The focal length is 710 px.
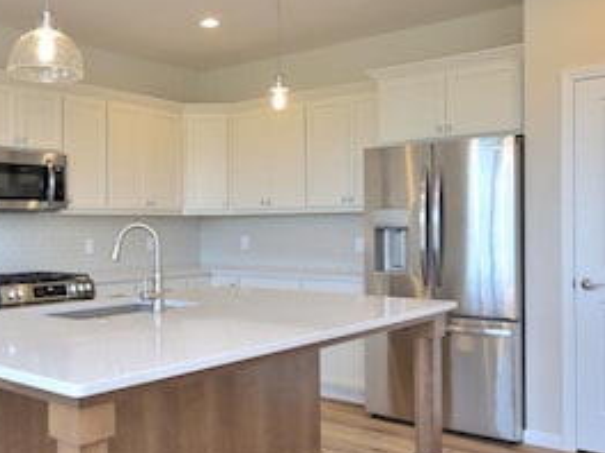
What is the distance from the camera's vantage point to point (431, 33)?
5364 mm

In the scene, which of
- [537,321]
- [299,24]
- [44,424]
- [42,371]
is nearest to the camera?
[42,371]

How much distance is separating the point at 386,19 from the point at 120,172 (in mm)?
2181

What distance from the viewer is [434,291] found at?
4541 mm

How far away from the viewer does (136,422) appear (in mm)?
2705

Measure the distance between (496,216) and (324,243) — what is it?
5.66ft

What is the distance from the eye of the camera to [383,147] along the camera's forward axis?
4.83 metres

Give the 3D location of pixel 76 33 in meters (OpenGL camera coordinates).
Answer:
(-1.66, 1.44, -5.02)

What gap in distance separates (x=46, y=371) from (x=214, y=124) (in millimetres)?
4408

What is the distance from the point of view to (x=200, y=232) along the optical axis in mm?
6495

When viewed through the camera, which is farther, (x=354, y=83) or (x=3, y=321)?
(x=354, y=83)

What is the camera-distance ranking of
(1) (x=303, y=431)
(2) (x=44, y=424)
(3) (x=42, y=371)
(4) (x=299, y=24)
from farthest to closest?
(4) (x=299, y=24)
(1) (x=303, y=431)
(2) (x=44, y=424)
(3) (x=42, y=371)

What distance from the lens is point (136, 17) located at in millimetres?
4714

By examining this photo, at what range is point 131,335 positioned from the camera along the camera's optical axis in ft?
7.39

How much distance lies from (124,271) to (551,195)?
302 cm

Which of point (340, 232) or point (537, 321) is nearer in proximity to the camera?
point (537, 321)

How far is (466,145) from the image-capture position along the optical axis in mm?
4461

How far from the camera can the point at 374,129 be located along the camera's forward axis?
17.2 ft

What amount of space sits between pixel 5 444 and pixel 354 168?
3625mm

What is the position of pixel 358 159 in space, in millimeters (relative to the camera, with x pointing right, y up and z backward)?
(364, 487, -5296)

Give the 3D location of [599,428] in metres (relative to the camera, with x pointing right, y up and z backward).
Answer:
(1.50, -1.07, -4.17)

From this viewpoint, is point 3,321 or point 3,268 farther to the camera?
point 3,268

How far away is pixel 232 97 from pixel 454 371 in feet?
10.3
